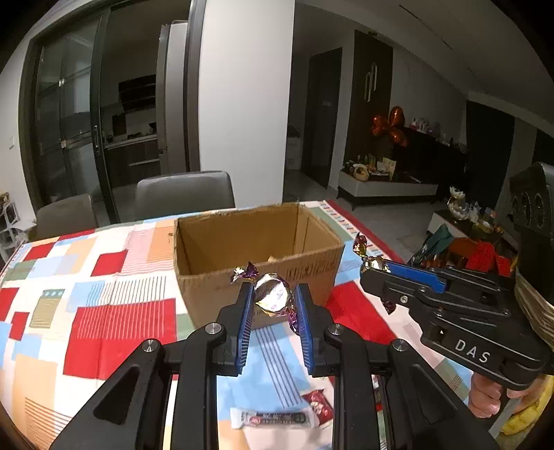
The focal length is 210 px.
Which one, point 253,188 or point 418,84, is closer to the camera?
point 253,188

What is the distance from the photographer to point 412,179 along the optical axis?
2.609 metres

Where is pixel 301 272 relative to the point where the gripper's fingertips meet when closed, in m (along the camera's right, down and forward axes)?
(0.037, 0.015, 0.150)

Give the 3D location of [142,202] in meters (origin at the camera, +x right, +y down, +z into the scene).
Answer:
(-0.469, -0.117, 0.647)

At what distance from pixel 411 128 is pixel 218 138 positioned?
106.67 inches

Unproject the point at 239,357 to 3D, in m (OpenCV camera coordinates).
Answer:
(-0.013, 0.046, 0.070)

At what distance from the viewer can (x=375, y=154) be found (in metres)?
2.456

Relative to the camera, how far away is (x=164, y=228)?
0.572 metres

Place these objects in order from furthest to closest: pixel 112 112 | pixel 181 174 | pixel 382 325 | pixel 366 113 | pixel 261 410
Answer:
pixel 112 112 → pixel 366 113 → pixel 181 174 → pixel 382 325 → pixel 261 410

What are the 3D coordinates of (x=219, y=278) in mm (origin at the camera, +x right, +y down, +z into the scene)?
(-63, 49, 234)

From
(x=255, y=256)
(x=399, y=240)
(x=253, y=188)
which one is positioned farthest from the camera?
(x=399, y=240)

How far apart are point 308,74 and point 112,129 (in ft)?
11.273

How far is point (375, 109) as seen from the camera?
2.099m

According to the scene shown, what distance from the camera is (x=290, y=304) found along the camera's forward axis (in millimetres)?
122

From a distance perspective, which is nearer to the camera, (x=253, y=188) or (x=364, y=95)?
(x=253, y=188)

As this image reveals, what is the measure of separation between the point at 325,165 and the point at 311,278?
2911 millimetres

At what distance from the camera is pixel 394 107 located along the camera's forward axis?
2.125m

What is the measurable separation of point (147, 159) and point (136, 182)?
426mm

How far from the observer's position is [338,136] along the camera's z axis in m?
2.470

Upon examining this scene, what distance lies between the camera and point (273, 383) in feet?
0.827

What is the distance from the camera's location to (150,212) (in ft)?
2.164

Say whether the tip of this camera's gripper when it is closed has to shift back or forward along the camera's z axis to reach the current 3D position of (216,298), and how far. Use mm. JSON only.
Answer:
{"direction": "forward", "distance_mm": 121}

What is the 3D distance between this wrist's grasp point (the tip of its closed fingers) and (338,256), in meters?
0.188

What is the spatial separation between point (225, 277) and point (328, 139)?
9.684ft

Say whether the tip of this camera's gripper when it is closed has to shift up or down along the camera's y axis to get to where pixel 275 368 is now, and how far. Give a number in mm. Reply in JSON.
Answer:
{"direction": "down", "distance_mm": 163}

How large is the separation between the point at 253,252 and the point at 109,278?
0.357 meters

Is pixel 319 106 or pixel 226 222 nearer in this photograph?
pixel 226 222
